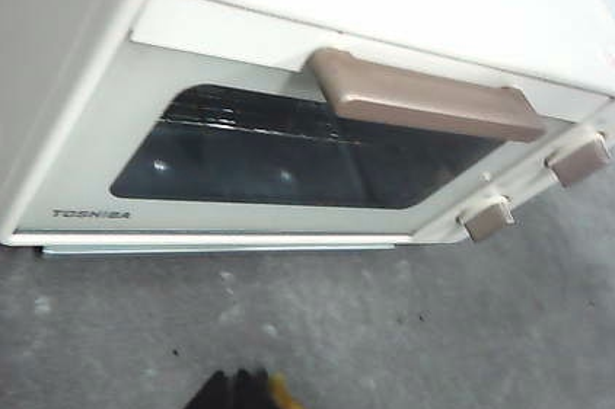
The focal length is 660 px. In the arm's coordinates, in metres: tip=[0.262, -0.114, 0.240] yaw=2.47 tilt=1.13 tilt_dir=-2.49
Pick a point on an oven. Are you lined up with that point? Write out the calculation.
Oven: pixel (295, 70)
Going straight down, the gripper lands: below the image
Offset right in the image ≈ 0.043 m
Offset up in the image ≈ 0.163 m
Image right, in the arm's axes = (cos(yaw), sin(yaw)) = (cos(2.47), sin(2.47)) = (-0.783, 0.622)
Image up, in the arm's axes = (-sin(yaw), cos(yaw)) = (-0.622, -0.783)
Move = offset right · image right + offset up · image up = 0.043 · (-0.783, 0.622) + 0.163 · (-0.622, -0.783) = (-0.135, -0.101) m
New position = tip + move = (0.262, -0.114) + (-0.135, -0.101) = (0.127, -0.215) m
Length of the move = √((-0.135)² + (-0.101)²) = 0.169 m
Lined up (within 0.02 m)? 0.169 ≥ 0.02, so no
